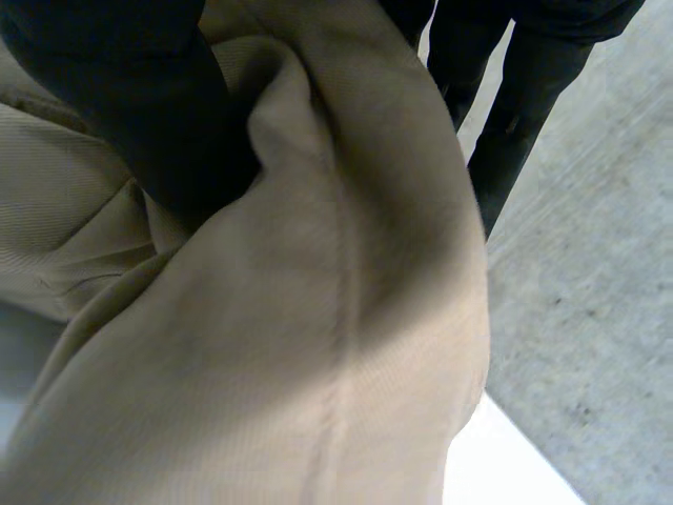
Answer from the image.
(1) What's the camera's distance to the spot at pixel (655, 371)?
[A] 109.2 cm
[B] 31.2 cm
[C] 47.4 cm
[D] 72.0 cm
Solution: [C]
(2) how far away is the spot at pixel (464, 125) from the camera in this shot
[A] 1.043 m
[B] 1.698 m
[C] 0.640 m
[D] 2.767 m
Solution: [C]
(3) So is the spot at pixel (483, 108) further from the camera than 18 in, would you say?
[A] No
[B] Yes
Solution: [B]
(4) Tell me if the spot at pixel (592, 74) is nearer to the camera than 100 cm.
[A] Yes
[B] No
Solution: [A]
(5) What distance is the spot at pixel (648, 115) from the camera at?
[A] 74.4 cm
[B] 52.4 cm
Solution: [B]
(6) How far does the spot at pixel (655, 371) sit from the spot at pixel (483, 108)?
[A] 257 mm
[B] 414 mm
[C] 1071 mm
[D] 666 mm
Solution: [B]
